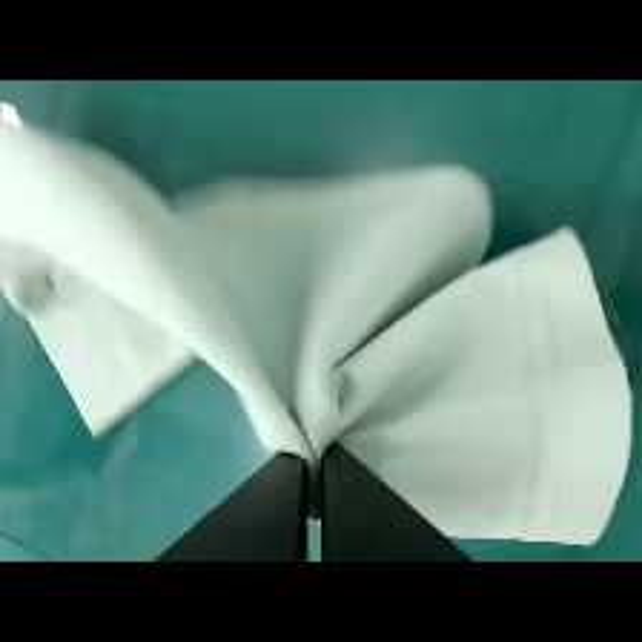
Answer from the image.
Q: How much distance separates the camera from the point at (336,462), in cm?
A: It's 14.9 cm away.
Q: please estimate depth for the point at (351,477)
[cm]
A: 14.0 cm.
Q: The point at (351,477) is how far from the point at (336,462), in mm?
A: I get 9 mm.
